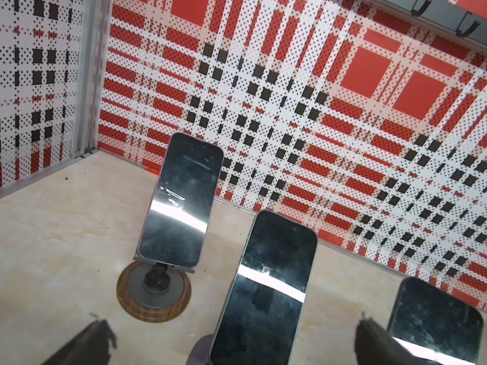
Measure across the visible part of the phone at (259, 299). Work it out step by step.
Real size ≈ 7.0 cm
Opposite edges: (230, 289), (300, 313)
Size in pixels = √((300 - 230)² + (313 - 289)²) = 74 px
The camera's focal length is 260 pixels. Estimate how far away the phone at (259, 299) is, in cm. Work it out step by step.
Distance = focal length · real size / size in pixels = 260 · 7.0 / 74 = 24.6 cm
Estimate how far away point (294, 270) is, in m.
0.259
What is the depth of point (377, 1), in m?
0.436
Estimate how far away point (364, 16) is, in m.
0.469
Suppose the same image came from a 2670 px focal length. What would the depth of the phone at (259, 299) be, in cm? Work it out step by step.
Distance = focal length · real size / size in pixels = 2670 · 7.0 / 74 = 252.6 cm
